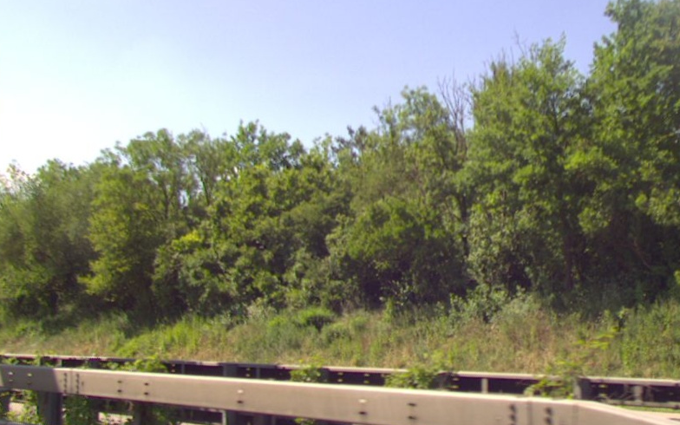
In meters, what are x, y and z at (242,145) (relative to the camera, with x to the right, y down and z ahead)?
(-6.91, -4.58, 63.60)

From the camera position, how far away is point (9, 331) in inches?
2500

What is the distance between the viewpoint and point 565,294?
34488 millimetres

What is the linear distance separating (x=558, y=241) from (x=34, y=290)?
39366mm

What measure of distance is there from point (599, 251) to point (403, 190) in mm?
14456

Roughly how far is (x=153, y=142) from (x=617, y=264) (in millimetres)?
33974

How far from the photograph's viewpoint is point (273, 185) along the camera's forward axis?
162 ft

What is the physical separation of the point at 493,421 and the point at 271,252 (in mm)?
29635

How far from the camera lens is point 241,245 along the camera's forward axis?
154 ft

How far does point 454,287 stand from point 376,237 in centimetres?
527

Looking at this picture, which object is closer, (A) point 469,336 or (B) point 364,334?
(A) point 469,336

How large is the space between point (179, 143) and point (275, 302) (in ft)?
54.7

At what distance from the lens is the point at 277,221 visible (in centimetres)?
4678

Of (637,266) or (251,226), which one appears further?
(251,226)

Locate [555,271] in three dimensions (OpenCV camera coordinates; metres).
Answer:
(8.83, 2.30, 34.92)

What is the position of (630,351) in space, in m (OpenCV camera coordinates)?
(9.61, 4.45, 27.75)

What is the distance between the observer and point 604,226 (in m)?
30.6

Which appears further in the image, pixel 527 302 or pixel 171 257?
pixel 171 257

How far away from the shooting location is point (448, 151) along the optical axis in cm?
4081

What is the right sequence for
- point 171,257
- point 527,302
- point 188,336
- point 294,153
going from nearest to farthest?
point 527,302 < point 188,336 < point 171,257 < point 294,153

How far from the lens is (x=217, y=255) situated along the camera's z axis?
48608 mm

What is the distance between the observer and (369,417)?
1797 cm

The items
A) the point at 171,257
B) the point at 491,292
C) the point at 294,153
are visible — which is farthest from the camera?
the point at 294,153
